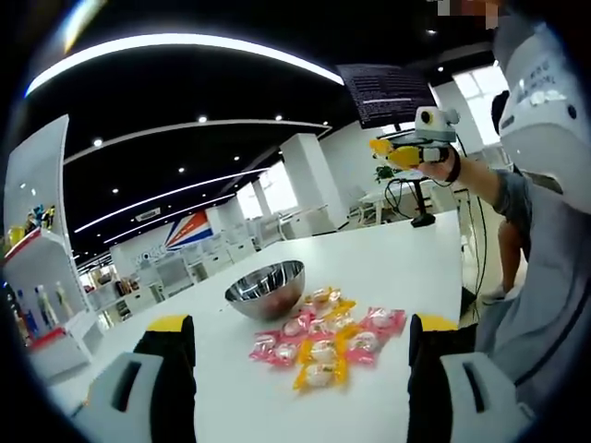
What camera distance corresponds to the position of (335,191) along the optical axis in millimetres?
4729

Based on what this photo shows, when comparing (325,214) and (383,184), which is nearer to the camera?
(383,184)

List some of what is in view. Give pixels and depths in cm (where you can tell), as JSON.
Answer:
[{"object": "dark screen", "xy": [388, 91], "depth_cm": 74.7}, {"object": "white table", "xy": [398, 263], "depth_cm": 44.7}, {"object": "steel bowl", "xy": [268, 287]}, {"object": "grey sleeve", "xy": [515, 199]}]

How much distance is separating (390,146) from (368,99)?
0.711m

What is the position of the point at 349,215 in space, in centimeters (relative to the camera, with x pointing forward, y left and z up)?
(483.9, -118.8, 25.3)

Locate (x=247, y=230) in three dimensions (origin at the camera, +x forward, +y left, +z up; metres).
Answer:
(2.808, 0.806, -0.070)

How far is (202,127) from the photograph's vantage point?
285.1 cm

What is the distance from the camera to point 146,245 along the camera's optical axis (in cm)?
584.0

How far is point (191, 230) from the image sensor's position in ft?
20.140

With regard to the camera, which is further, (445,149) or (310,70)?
(310,70)

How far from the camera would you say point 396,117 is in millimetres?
777

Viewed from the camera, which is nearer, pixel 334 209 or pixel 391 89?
pixel 391 89

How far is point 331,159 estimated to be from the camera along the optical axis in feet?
17.981

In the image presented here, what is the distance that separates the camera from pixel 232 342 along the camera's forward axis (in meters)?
0.349

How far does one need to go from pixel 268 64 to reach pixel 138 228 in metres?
6.781

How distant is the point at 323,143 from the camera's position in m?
5.483

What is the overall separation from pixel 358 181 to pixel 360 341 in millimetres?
5246

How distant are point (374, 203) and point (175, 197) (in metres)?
5.760
